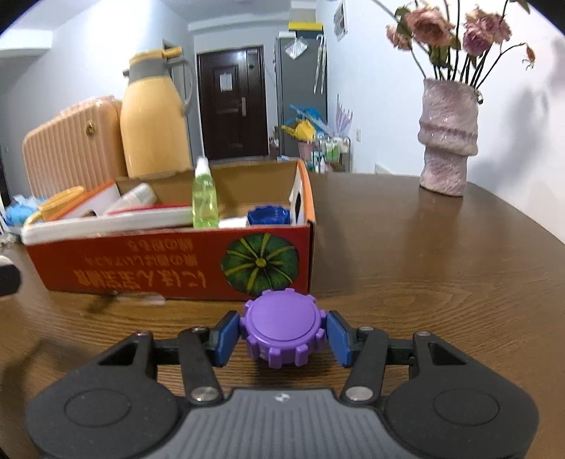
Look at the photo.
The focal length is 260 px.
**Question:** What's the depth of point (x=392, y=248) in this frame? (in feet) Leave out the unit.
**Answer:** 0.9

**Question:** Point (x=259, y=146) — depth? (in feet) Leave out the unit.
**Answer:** 14.3

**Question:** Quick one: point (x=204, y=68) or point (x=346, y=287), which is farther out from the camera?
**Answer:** point (x=204, y=68)

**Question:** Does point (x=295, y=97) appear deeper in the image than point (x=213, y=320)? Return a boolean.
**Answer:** True

